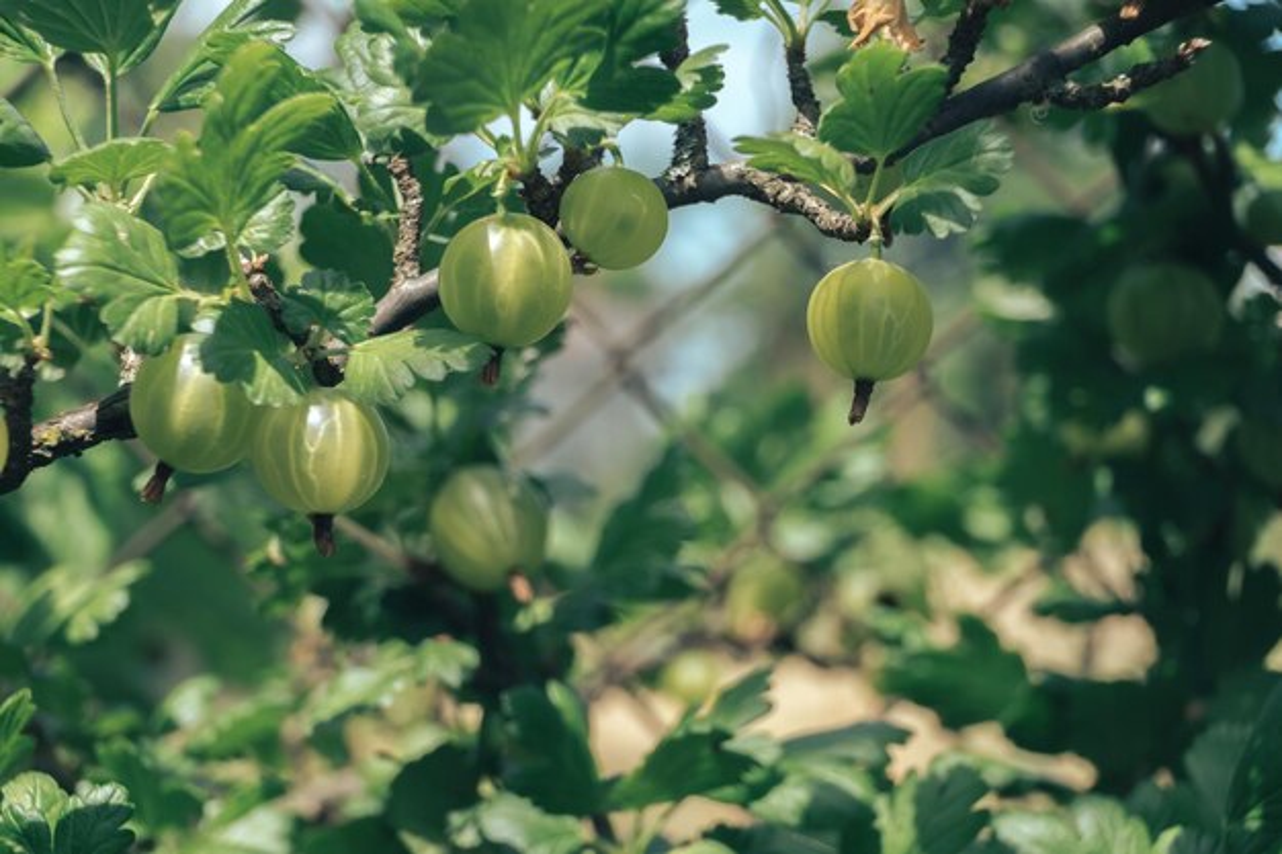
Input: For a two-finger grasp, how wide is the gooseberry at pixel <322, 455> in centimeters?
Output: about 1.9 cm
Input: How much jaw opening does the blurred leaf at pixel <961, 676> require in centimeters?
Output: about 3.1 cm
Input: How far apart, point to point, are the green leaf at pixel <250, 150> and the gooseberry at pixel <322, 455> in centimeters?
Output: about 4.3 cm
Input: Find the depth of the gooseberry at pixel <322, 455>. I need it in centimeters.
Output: about 31.0 cm
